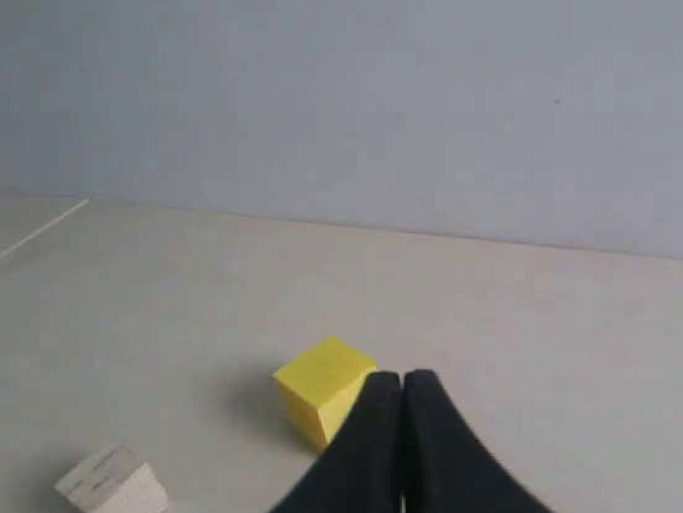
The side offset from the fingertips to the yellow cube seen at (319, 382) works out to 5 centimeters left.
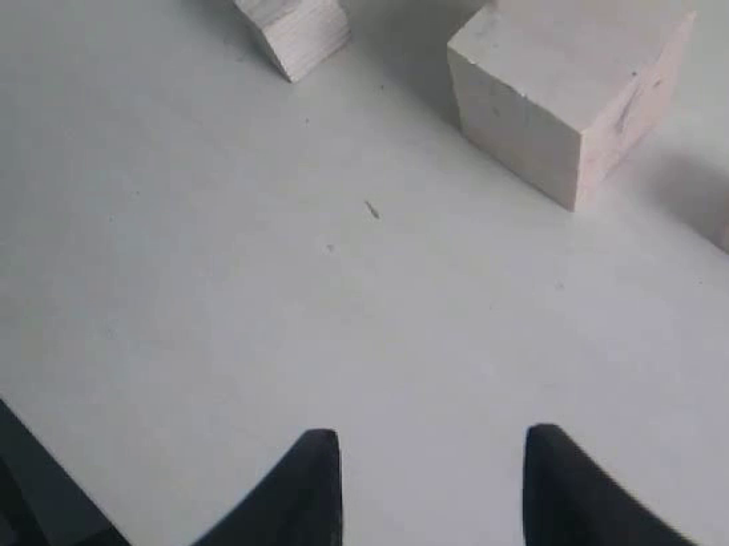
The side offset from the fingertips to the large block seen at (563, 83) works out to 6 centimeters right.
